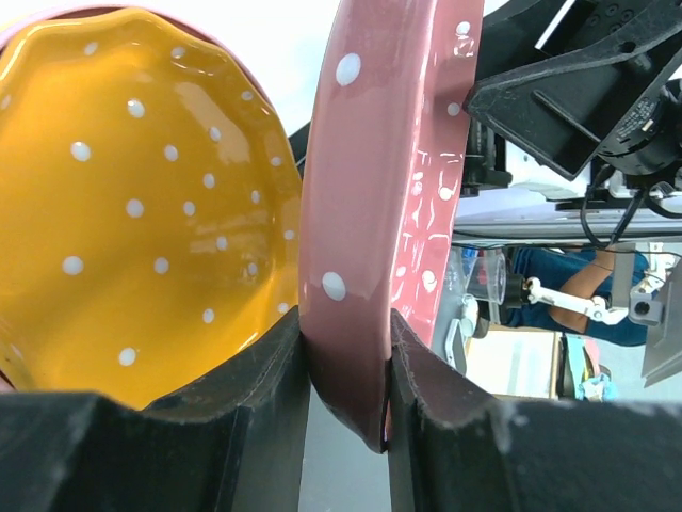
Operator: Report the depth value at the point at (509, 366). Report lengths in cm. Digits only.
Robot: 263.8
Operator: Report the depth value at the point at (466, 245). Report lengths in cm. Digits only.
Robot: 83.5
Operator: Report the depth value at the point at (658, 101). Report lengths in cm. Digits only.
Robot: 26.4
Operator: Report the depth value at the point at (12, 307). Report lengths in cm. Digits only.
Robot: 16.8
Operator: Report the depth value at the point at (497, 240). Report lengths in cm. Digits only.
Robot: 79.6
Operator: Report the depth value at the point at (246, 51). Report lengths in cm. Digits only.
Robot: 33.2
